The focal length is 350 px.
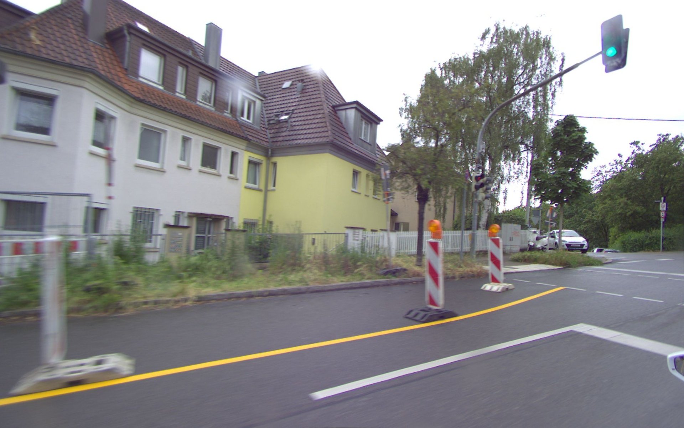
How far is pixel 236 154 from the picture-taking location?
1683cm

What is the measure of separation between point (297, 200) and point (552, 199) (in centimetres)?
1125

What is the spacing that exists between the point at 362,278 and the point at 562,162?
35.6ft

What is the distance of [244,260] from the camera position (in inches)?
338

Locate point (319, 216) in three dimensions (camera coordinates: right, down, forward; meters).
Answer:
(-1.21, 0.00, 16.57)

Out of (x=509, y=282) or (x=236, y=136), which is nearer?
(x=509, y=282)

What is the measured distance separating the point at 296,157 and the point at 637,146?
134 ft

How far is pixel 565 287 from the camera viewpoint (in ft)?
26.1

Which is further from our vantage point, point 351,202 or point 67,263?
point 351,202

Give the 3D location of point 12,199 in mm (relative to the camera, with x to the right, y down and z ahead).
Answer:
(-9350, -451, 9880)

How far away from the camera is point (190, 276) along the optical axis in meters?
7.10

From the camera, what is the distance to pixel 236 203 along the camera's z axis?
16.9m

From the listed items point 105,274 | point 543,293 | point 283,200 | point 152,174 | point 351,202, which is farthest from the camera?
point 351,202

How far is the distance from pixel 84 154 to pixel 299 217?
8.82 metres

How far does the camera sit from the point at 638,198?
32.7 meters

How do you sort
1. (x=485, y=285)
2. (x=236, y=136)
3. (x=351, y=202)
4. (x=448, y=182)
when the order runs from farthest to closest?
1. (x=351, y=202)
2. (x=236, y=136)
3. (x=448, y=182)
4. (x=485, y=285)

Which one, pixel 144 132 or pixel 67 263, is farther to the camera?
pixel 144 132

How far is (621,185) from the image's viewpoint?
3342 centimetres

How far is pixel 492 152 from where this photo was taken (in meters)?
15.8

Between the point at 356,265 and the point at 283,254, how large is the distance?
1.96m

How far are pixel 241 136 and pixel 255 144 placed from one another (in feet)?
3.81

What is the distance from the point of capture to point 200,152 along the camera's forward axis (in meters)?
15.3

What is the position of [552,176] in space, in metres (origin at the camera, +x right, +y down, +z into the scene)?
(8.12, -1.52, 13.68)
